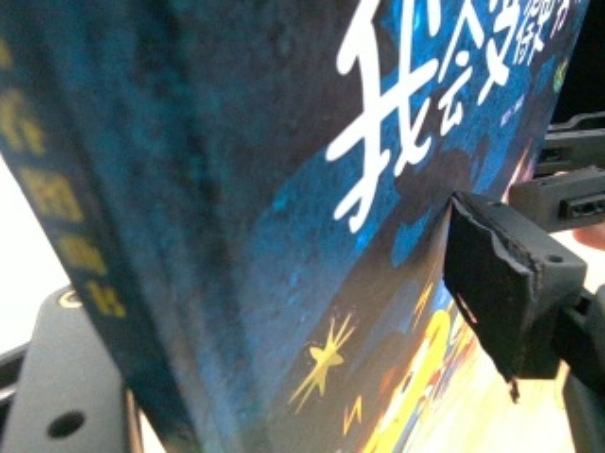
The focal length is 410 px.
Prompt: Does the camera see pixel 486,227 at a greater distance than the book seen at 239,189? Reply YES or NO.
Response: YES

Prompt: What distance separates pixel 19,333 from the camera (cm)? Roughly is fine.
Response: 30 cm

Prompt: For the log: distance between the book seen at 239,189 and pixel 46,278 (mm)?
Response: 367 mm

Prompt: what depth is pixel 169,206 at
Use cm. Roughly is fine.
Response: 4 cm

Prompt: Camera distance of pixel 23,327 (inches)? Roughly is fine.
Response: 12 in

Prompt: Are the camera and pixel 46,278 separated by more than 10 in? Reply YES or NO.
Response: YES

